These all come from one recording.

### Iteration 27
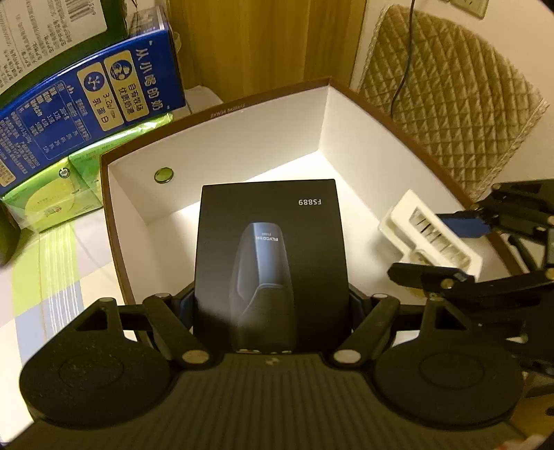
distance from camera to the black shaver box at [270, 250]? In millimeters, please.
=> 127mm
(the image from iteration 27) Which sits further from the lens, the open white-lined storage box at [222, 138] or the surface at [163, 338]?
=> the open white-lined storage box at [222, 138]
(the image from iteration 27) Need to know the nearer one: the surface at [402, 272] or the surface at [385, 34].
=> the surface at [402, 272]

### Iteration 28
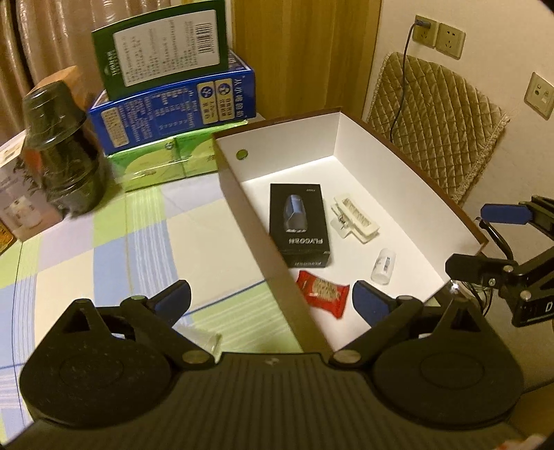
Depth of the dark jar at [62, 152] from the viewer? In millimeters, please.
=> 321mm
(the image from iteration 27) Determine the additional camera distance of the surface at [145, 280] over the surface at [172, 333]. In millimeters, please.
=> 103mm
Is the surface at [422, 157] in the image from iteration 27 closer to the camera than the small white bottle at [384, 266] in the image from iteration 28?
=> yep
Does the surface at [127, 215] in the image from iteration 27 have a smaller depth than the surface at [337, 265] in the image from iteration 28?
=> yep
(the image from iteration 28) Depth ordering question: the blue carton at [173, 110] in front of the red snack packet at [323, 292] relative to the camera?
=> nope
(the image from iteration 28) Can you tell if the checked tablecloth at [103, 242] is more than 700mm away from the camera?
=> nope
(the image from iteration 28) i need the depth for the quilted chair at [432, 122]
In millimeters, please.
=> 591mm
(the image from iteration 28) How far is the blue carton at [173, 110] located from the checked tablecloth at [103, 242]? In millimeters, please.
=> 255mm
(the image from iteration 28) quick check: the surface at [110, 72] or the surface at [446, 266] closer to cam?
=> the surface at [446, 266]
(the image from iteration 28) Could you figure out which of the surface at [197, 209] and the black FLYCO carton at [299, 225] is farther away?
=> the surface at [197, 209]
